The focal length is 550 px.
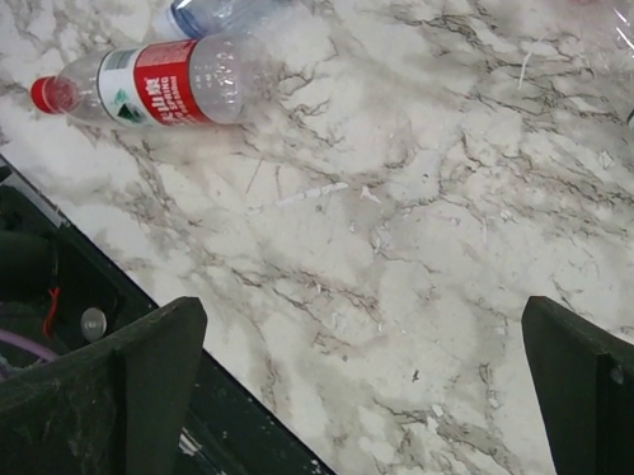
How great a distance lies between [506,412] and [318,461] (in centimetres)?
14.2

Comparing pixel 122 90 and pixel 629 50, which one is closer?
pixel 629 50

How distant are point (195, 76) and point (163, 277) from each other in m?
0.173

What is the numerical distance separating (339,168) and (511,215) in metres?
0.130

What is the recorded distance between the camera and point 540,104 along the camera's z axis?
337mm

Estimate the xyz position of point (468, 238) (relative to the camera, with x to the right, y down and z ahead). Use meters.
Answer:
(0.100, 0.000, 0.354)

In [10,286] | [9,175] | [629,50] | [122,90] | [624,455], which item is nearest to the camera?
[624,455]

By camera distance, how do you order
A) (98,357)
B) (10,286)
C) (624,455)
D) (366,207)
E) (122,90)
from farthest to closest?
(10,286), (122,90), (366,207), (98,357), (624,455)

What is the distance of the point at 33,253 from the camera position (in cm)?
50.2

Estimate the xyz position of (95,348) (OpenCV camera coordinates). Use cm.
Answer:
(-4.2, 2.1, 11.1)

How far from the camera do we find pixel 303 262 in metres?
0.414

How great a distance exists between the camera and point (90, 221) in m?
0.526

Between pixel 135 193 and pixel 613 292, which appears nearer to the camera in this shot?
pixel 613 292

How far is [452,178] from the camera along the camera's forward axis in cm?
36.2

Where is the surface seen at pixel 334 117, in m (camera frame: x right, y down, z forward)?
(0.014, -0.089, 0.411)

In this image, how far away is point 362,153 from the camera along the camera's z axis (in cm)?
39.7

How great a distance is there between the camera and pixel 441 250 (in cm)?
36.2

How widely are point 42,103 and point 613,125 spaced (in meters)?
0.455

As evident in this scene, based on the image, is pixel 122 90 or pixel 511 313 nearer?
pixel 511 313

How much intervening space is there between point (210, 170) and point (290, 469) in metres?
0.240

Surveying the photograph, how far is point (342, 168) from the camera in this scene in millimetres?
404

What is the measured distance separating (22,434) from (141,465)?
0.132 feet

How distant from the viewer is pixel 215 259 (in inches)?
17.86
